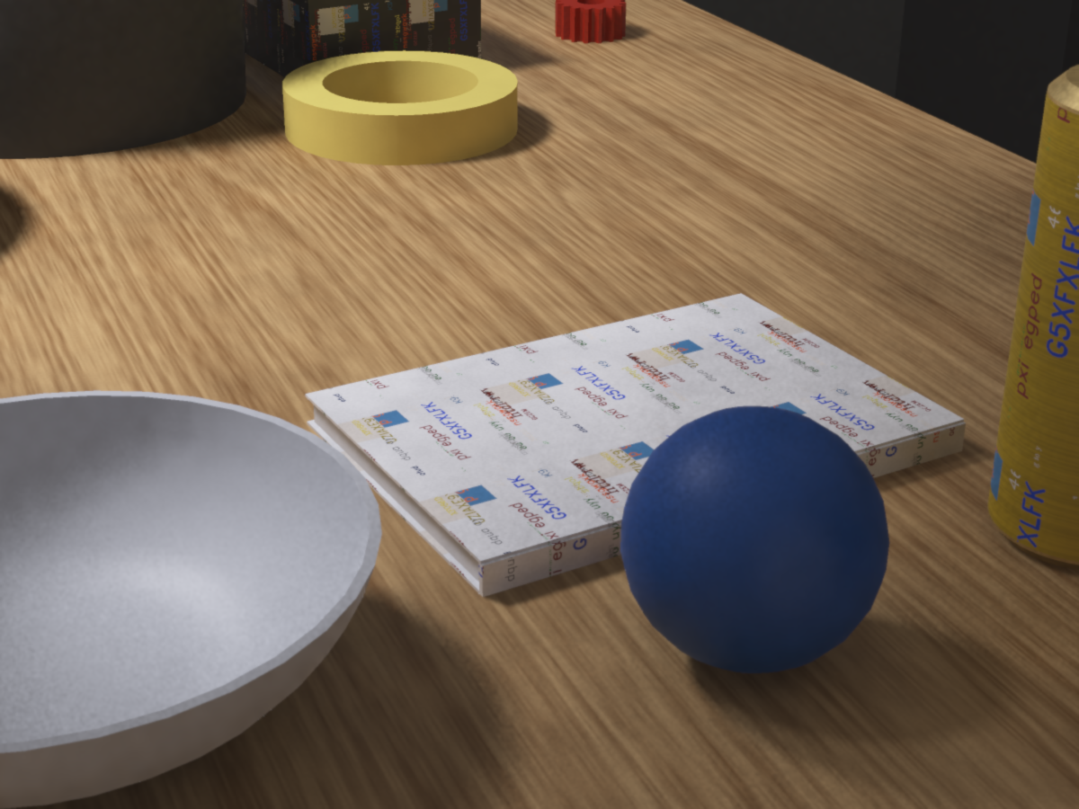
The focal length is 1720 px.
Operator: What's the z-distance of the ball at (x=754, y=539) from the camera, in mm? No need to be exact.
Robot: 398
Operator: Can you tell how far the gear at (x=590, y=20) is from the camera, in mm? No need to be exact.
Robot: 997
Operator: What's the distance to the book at (x=587, y=421) from the camera position, in mm? No need to be exact.
Robot: 539
Operator: How far into the scene is the spot at (x=518, y=150), counting from the camera, in mm? No need to be exact.
Robot: 819
Operator: Give me the depth of the spot at (x=1044, y=609). I need it in mm. No need to be exact.
Robot: 464
